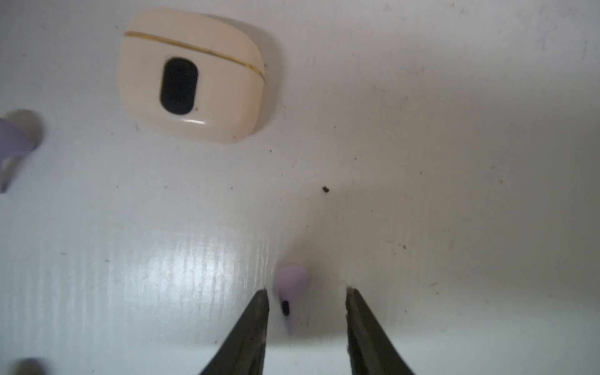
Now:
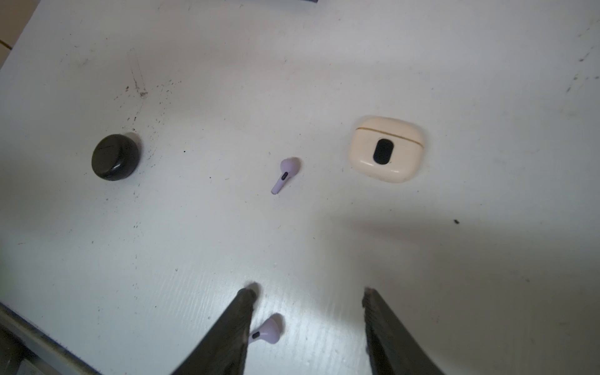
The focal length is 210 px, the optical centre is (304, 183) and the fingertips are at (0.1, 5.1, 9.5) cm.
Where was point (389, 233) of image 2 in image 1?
[233, 224]
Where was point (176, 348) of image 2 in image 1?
out of view
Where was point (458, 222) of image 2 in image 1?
[327, 189]
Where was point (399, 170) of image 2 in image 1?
[220, 120]
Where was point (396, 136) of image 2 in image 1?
[200, 51]
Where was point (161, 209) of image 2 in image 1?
out of view
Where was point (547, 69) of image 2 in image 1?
out of view
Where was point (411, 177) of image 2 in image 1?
[257, 128]
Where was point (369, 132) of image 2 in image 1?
[147, 44]
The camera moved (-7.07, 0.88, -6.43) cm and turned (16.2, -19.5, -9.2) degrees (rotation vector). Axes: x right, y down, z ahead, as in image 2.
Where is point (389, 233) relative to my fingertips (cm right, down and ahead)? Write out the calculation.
Same point in image 1: (233, 224)
Lens distortion: small
Corrected for the turn = (233, 224) rotated by (-16.2, 19.5, 9.2) degrees = (294, 280)
Parallax in x = 294 - 389 = -95 px
Pixels from centre = 294 - 304 = -10 px
Depth = (focal length × move right - pixels from centre × move ahead) / parallax = (210 × (-7.07) - (-10) × (-6.43)) / (-95) = (-1484.7 - 64.3) / (-95) = -1549 / (-95) = 16.3 cm
Right of the camera ≈ 6.5 cm
Down from the camera ≈ 3.6 cm
From the fingertips = (right, down, depth) - fingertips = (6.5, 3.6, 16.3) - (0.1, 5.1, 9.5) = (6.4, -1.5, 6.8) cm
Would the fingertips close on that exact spot? no
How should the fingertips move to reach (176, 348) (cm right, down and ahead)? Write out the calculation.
Same point in image 1: out of view, so can't triangulate
Estimated depth ≈ 17.9 cm
Right of the camera ≈ -11.0 cm
Down from the camera ≈ 13.1 cm
From the fingertips = (right, down, depth) - fingertips = (-11.0, 13.1, 17.9) - (0.1, 5.1, 9.5) = (-11.1, 8.0, 8.4) cm
Would the fingertips close on that exact spot? no
